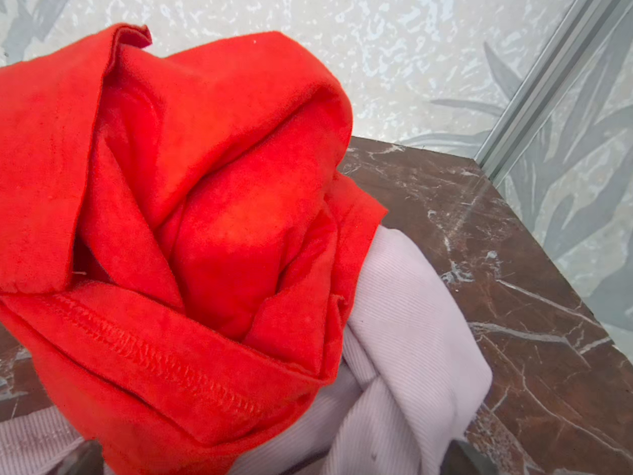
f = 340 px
> Does a forward move of 30 mm leave the gripper's fingertips short of the red cloth located at <118, 188>?
Yes.
> Which way sideways should the red cloth located at <118, 188> move so that it sits halfway across the photo horizontally?
right
